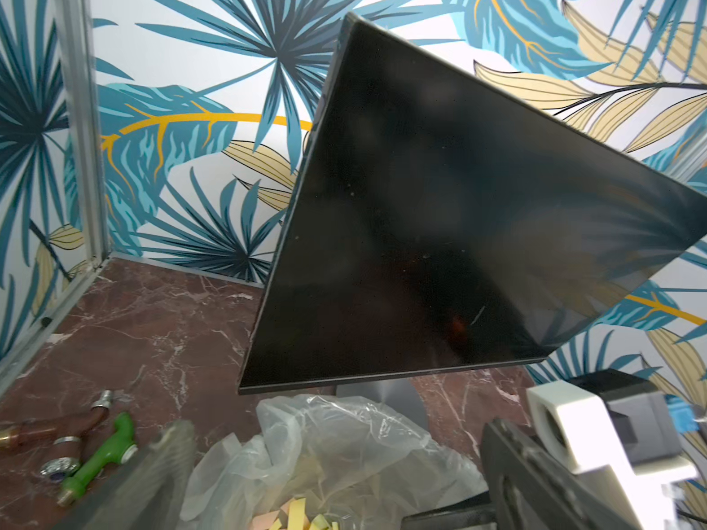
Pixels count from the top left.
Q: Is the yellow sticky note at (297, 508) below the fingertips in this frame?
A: yes
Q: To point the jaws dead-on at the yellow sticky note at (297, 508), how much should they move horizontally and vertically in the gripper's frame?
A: left by 1.9 inches, down by 12.9 inches
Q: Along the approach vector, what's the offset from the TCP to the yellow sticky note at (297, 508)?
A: around 5.3 inches
